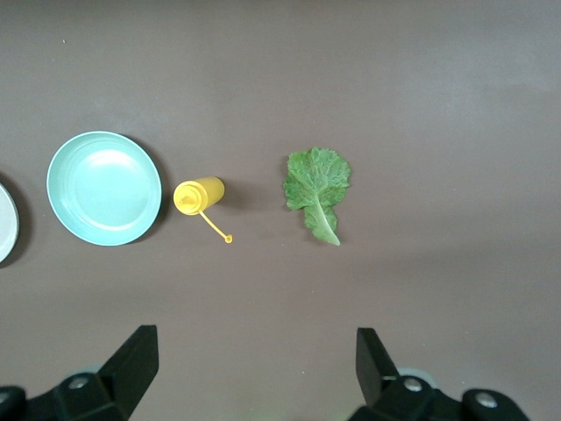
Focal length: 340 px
Does aligning the hand with the yellow squeeze bottle involve moving right?
(A) Yes (B) No
B
Given the gripper's current pointing direction, how far ahead of the fingertips is the leaf?
(A) 28 cm (B) 66 cm (C) 43 cm
C
With respect to the gripper, is the leaf located on the left or on the right?
(A) right (B) left
A
How far into the scene is the yellow squeeze bottle, counting from the camera?
(A) 89 cm (B) 46 cm
B
